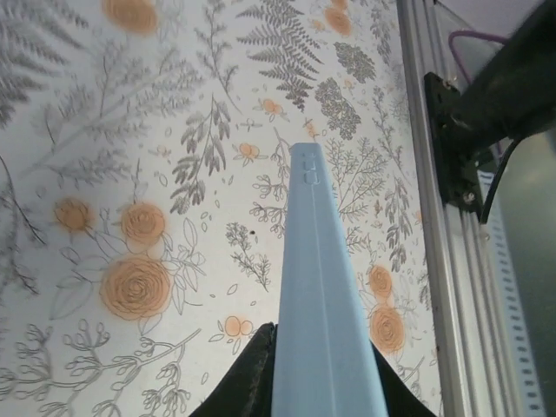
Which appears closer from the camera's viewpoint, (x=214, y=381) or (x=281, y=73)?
(x=214, y=381)

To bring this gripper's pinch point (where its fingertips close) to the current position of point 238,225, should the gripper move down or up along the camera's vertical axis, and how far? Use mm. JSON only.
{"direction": "up", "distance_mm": 22}

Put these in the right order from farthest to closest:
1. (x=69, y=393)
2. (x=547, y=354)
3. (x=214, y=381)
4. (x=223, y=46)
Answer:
(x=547, y=354) > (x=223, y=46) > (x=214, y=381) > (x=69, y=393)

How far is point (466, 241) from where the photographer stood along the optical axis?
16.39 inches

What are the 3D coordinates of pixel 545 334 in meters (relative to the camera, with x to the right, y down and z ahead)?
(0.318, 0.150, 0.425)

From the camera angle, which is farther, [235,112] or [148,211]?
[235,112]

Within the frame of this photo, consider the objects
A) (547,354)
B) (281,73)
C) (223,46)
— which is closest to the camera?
(223,46)

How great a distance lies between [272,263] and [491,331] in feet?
0.85

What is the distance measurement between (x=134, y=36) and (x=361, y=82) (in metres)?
0.25

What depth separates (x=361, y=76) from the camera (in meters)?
0.43

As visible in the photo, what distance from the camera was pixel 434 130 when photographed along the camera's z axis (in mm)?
453

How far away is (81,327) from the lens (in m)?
0.21

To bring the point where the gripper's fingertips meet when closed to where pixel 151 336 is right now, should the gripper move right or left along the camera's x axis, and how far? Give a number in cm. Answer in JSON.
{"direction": "left", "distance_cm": 8.1}

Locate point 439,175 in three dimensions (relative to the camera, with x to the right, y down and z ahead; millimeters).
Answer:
(190, -39, 430)

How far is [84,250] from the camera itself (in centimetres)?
22.3

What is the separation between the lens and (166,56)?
30.4cm

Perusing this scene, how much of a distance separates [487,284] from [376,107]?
0.769ft

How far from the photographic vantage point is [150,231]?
0.25 meters

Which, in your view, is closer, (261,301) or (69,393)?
(69,393)

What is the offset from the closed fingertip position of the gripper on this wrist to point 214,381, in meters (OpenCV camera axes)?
(-0.047, 0.071, 0.136)

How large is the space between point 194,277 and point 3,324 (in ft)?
0.33

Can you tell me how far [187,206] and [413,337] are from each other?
0.739 ft

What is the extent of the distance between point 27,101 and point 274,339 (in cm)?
23.9

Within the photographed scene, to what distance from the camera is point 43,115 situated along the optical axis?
0.24 metres

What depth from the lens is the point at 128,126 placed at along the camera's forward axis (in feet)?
0.87

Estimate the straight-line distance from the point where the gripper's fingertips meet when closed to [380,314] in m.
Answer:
0.24

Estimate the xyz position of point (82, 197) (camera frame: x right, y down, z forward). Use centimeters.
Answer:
(-11.8, -0.7, 23.3)
